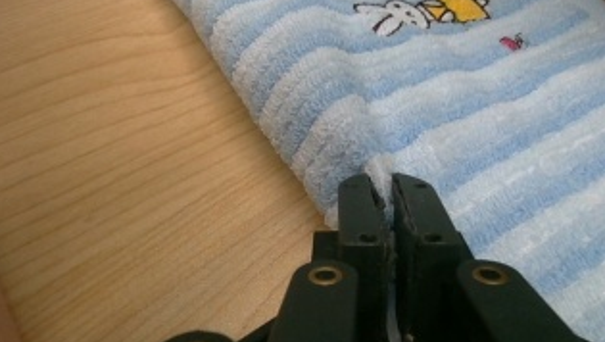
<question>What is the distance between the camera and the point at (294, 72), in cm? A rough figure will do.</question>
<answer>about 12 cm</answer>
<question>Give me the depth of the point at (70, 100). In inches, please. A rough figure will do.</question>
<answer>about 6 in</answer>
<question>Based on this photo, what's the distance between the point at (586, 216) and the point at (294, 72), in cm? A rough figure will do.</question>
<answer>about 9 cm</answer>
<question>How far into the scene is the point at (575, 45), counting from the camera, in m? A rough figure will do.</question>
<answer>about 0.16 m</answer>
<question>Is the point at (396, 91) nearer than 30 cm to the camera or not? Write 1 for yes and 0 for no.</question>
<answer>1</answer>
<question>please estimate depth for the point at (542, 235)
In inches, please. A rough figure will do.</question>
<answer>about 4 in</answer>
